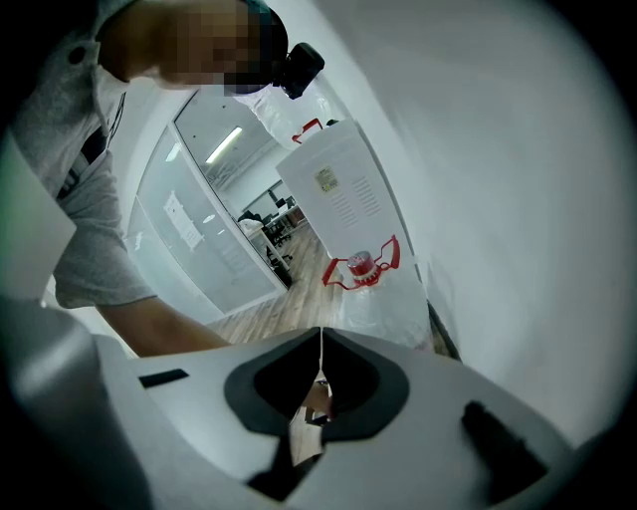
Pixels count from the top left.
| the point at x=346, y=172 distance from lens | 0.40 m. |
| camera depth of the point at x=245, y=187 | 3.80 m. |
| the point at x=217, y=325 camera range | 1.87 m. |
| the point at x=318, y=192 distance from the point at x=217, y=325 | 2.47 m. |
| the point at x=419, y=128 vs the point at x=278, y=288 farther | The point at x=278, y=288. |
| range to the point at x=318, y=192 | 0.44 m. |
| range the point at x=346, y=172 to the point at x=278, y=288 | 1.44 m. |
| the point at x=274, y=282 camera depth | 1.56 m. |
